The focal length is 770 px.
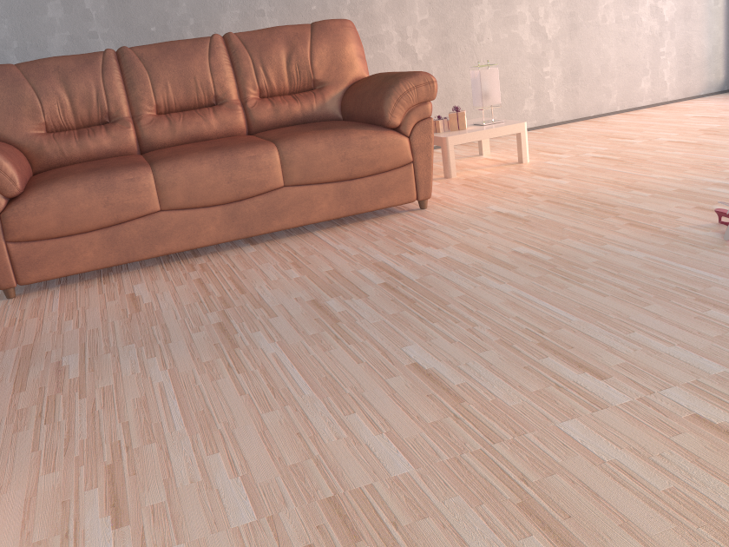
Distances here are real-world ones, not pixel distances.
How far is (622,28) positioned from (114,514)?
5.54 m

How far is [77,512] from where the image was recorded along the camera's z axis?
5.16ft

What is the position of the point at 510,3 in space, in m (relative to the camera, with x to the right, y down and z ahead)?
(1.05, -1.94, 5.54)

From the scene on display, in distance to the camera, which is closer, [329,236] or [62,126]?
[329,236]

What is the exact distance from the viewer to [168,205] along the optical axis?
334 centimetres

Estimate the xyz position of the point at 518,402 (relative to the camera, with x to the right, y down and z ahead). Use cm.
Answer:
(35, 30, 177)

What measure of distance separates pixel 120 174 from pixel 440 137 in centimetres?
192

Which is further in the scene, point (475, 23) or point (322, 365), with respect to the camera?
point (475, 23)

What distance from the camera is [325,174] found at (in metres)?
3.53

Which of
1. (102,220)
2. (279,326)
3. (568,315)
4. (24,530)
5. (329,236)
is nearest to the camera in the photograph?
(24,530)

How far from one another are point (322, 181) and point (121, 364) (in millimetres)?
1501

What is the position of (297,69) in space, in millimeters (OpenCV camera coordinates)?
(-359, -1084, 4098)

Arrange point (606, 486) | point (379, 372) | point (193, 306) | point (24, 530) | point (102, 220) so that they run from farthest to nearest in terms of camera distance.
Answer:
point (102, 220) > point (193, 306) > point (379, 372) > point (24, 530) > point (606, 486)

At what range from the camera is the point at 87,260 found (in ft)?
10.7

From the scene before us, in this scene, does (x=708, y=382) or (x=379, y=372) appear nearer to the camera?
(x=708, y=382)

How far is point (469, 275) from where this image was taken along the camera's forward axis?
2705mm

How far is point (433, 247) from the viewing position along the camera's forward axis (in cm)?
311

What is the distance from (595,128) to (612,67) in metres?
0.75

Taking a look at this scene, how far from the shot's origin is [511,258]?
283 centimetres

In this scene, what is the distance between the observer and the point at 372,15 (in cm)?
522

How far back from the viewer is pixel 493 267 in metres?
2.75

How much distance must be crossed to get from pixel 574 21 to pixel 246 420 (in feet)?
15.9

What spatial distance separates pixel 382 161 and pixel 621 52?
324cm
